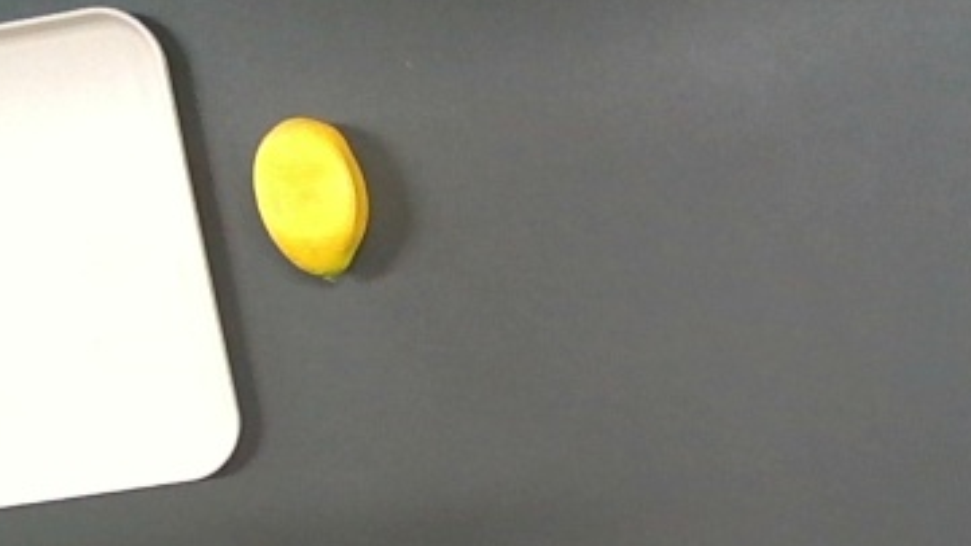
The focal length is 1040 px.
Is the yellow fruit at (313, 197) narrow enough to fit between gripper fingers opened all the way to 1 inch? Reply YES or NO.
NO
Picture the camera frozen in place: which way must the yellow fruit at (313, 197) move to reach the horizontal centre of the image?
right
